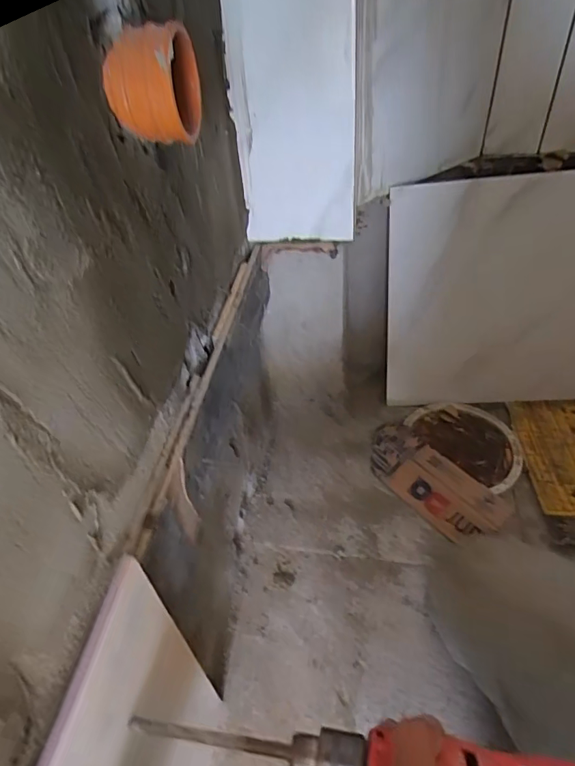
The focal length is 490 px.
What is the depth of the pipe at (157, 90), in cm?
31.7
